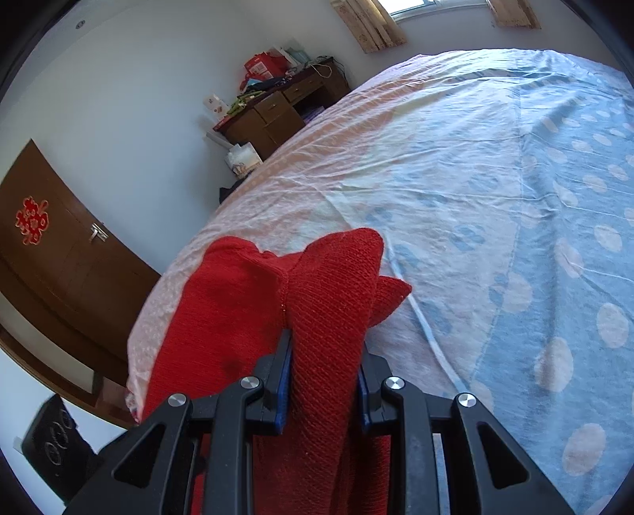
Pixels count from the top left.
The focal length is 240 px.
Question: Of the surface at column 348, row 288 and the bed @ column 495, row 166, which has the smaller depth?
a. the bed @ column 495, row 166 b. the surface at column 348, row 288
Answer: b. the surface at column 348, row 288

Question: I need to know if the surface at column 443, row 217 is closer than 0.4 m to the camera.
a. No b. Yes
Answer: b. Yes

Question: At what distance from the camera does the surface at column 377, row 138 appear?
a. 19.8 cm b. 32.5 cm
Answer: b. 32.5 cm

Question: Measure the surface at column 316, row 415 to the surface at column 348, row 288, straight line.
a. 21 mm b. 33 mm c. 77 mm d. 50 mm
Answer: d. 50 mm

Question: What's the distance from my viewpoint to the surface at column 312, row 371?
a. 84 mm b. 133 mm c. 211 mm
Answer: a. 84 mm

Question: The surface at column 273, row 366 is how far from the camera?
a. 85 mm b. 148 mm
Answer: a. 85 mm

